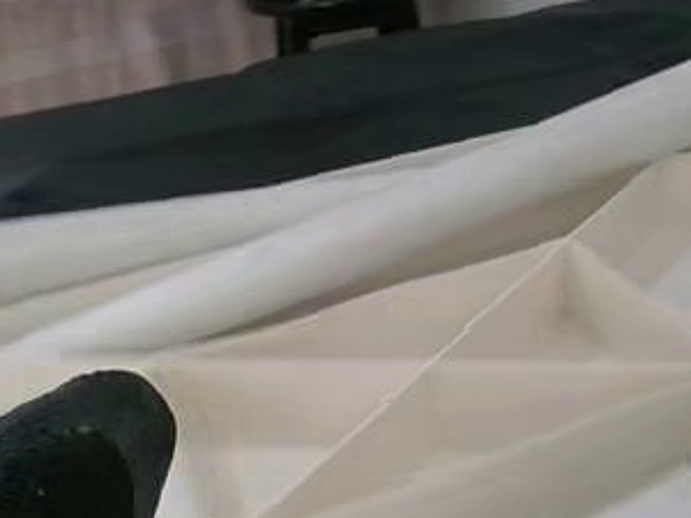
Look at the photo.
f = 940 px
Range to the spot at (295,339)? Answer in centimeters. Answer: 31.5 centimetres.
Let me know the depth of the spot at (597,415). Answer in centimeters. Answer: 24.6 centimetres.
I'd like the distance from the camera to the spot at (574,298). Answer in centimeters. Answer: 32.7 centimetres.
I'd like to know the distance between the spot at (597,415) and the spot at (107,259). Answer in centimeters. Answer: 19.1 centimetres.
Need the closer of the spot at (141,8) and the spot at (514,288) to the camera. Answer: The spot at (514,288).
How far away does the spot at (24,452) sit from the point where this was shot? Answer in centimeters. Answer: 7.8 centimetres.
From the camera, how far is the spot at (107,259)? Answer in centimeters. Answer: 34.9 centimetres.
